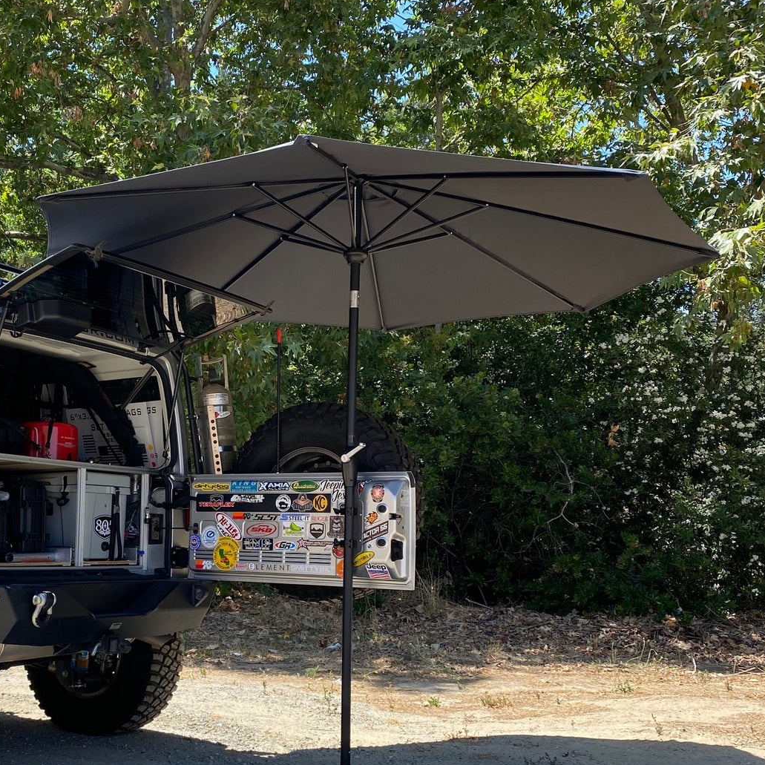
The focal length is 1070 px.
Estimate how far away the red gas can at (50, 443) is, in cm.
548.8
